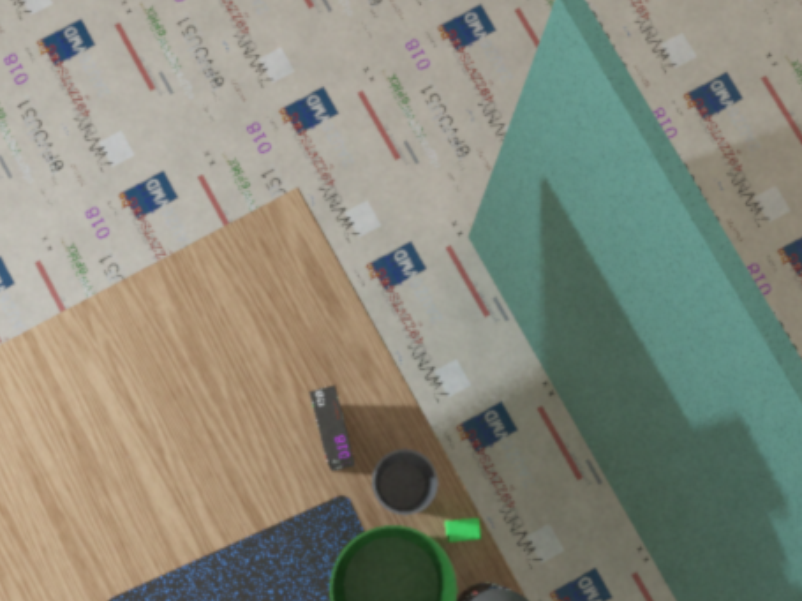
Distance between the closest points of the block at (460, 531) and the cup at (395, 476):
3 cm
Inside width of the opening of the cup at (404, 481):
5 cm
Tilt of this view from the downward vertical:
11°
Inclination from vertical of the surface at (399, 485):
90°
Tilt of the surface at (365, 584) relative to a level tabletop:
0°
